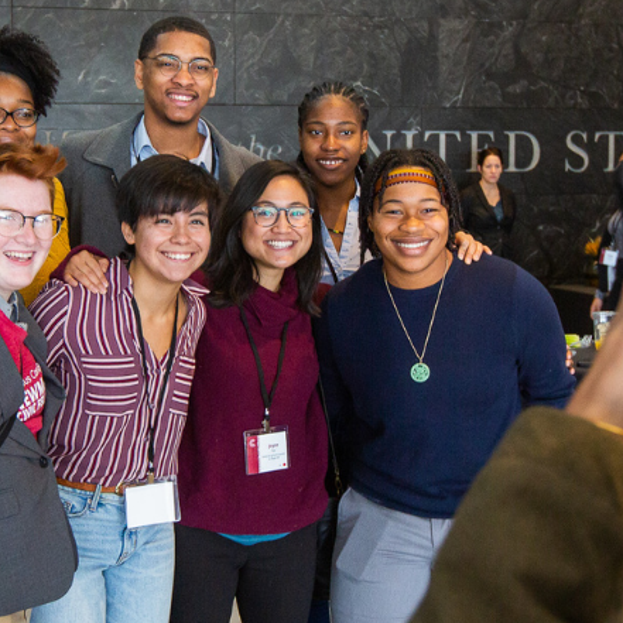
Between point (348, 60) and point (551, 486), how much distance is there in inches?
286

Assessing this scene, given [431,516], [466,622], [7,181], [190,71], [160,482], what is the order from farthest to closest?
[190,71] → [160,482] → [7,181] → [431,516] → [466,622]

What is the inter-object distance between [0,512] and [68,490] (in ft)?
0.98

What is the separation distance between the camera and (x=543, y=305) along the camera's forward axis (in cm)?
157

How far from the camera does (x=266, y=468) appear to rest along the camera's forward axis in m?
1.81

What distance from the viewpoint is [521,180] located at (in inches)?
315

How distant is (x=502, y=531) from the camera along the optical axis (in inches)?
26.1

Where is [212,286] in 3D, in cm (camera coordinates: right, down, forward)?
(-21, -5, 205)

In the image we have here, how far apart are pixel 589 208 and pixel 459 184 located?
4.02 ft

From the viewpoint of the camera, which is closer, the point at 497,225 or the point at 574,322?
the point at 574,322

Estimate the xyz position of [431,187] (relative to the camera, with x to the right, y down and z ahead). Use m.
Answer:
(0.22, -0.22, 1.76)

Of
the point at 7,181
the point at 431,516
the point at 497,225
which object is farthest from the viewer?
the point at 497,225

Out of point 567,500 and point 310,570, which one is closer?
point 567,500

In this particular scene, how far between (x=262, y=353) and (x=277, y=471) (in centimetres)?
24

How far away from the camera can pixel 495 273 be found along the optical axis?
5.18ft

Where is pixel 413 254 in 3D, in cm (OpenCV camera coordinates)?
(17, -9, 161)

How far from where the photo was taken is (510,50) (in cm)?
795

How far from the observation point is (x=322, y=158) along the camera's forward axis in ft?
9.20

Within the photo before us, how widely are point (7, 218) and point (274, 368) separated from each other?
65 centimetres

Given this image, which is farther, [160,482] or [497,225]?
[497,225]

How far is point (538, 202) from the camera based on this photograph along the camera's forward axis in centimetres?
807

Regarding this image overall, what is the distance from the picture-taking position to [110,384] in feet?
5.91

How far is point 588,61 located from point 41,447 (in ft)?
24.2
